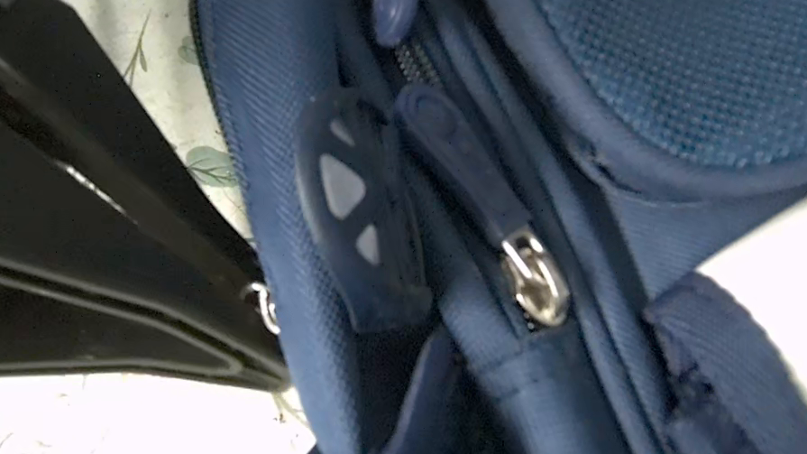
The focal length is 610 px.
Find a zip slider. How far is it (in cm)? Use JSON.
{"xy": [433, 124], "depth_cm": 10.3}
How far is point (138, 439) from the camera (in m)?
0.205
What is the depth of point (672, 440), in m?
0.095
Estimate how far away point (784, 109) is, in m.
0.097
